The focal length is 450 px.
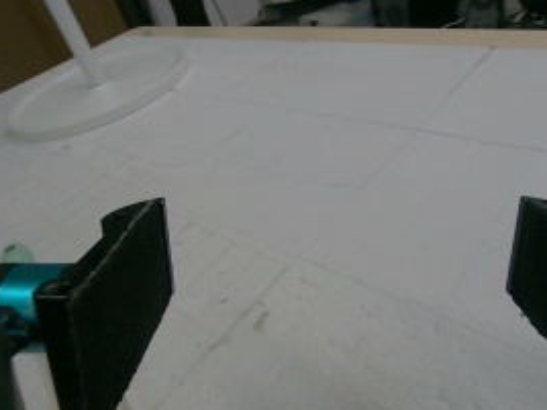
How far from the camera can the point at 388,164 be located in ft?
0.86

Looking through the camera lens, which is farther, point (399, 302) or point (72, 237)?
point (72, 237)

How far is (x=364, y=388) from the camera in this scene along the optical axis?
16.0cm

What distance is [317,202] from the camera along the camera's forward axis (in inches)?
9.90

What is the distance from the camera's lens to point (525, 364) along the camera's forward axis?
0.491 ft

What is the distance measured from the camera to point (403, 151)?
267mm

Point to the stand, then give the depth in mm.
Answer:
(103, 84), 503 mm

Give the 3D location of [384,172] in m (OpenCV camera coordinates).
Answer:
(0.065, -0.019, 0.257)

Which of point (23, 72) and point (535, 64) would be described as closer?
point (535, 64)

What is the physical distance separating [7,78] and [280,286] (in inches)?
77.29

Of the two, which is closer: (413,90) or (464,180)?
(464,180)

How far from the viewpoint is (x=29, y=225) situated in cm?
32.1

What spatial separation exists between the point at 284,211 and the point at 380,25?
1.64 metres

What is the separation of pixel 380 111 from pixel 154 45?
1.253ft

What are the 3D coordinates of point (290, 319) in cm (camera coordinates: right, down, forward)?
(0.8, 5.0, 19.4)

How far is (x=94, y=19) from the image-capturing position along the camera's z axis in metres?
1.96

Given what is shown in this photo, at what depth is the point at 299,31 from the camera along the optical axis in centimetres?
50.6

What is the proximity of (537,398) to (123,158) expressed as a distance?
12.76 inches
